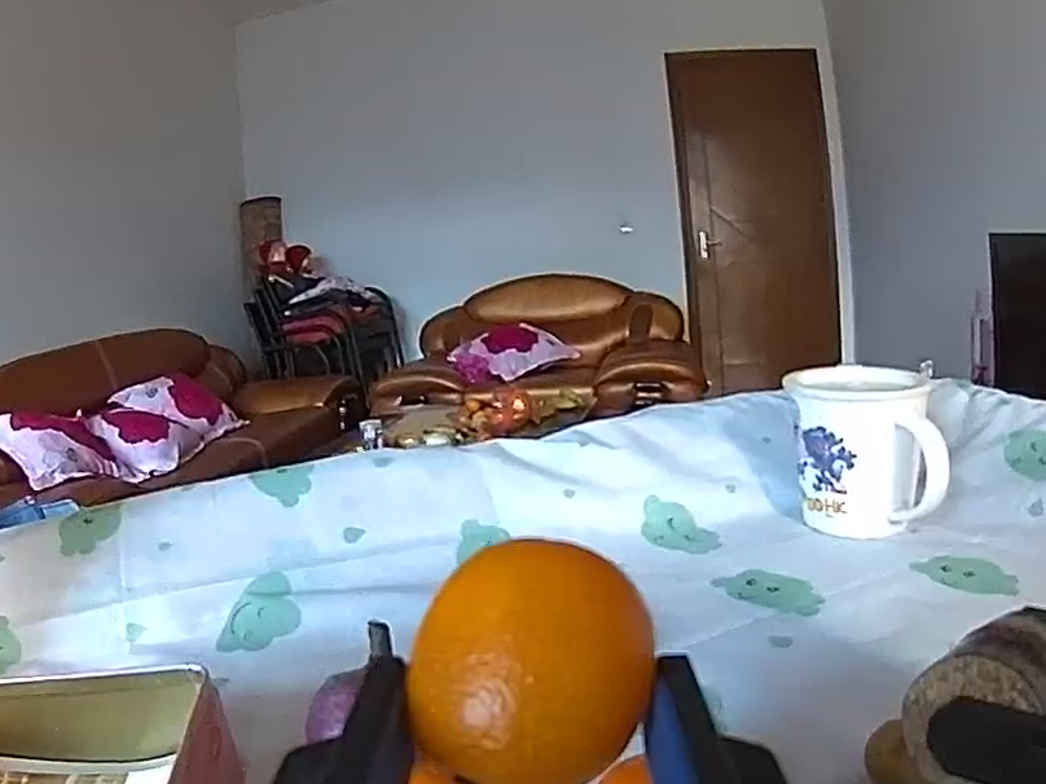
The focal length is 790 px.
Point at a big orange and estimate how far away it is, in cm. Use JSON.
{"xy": [530, 669], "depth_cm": 10.1}
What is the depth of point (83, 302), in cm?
308.6
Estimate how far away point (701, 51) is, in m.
3.944
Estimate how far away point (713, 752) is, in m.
0.090
